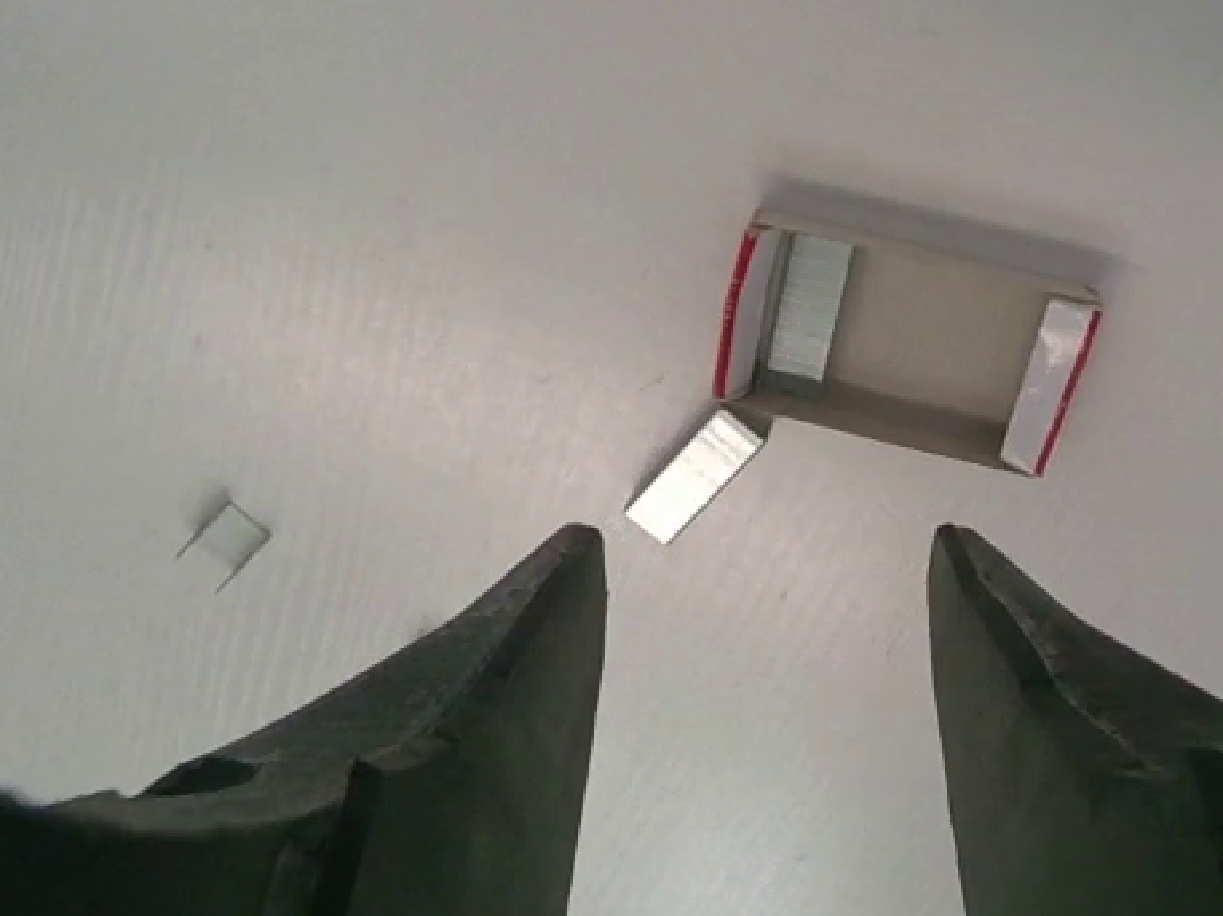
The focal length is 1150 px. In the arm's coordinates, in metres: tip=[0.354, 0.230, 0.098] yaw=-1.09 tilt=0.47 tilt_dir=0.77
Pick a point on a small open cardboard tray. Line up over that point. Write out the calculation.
Small open cardboard tray: pixel (919, 338)
Where the gripper would land: (829, 312)
Error right in the image ≈ 0.018 m
Error up in the image ≈ -0.004 m
Image right, in the arm's axes = (cos(yaw), sin(yaw)) = (cos(-1.09), sin(-1.09)) = (0.462, -0.887)
Image up, in the arm's axes = (-sin(yaw), cos(yaw)) = (0.887, 0.462)
Move = error right × image right + error up × image up = 0.018 × (0.462, -0.887) + (-0.004) × (0.887, 0.462) = (0.005, -0.018) m
Target = tip + move = (0.354, 0.230) + (0.005, -0.018) = (0.359, 0.212) m
Distance to move = √(0.005² + (-0.018)²) = 0.019 m
Lined up already (within 0.02 m)? 0.019 < 0.02, so yes
